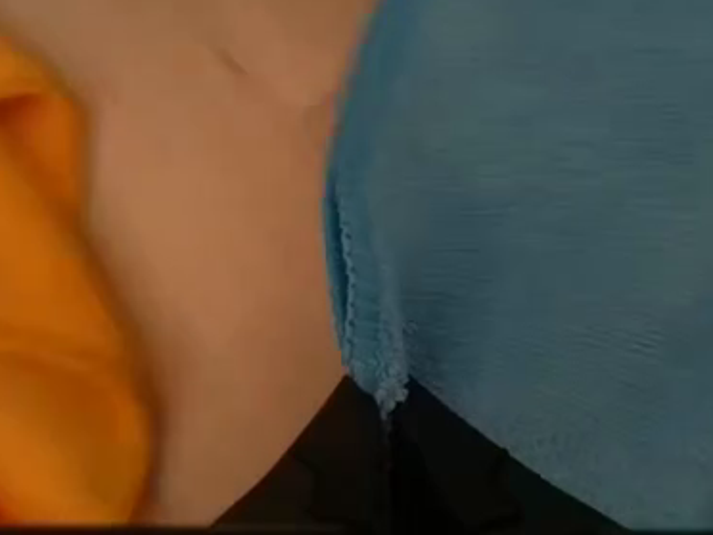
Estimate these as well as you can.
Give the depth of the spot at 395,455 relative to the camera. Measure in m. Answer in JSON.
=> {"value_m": 0.084}
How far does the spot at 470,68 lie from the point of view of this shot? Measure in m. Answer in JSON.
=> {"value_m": 0.115}
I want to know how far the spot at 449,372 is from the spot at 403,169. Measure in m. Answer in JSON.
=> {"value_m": 0.039}
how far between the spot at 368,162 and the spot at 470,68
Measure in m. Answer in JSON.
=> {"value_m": 0.025}
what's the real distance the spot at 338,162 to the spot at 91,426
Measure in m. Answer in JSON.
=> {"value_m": 0.076}
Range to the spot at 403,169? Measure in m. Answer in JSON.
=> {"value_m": 0.117}
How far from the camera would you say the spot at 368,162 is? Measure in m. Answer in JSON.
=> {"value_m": 0.119}
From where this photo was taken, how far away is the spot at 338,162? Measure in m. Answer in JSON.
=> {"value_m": 0.121}
